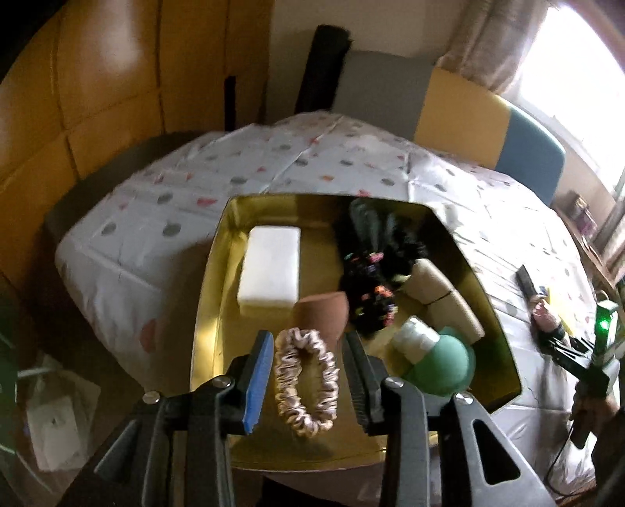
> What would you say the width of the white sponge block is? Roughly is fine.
6 centimeters
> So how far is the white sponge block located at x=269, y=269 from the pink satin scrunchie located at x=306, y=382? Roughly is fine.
12 centimeters
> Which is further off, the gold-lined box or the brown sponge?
the gold-lined box
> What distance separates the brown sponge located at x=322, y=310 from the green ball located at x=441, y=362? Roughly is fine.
12 centimeters
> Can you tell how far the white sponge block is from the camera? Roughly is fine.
24 centimeters
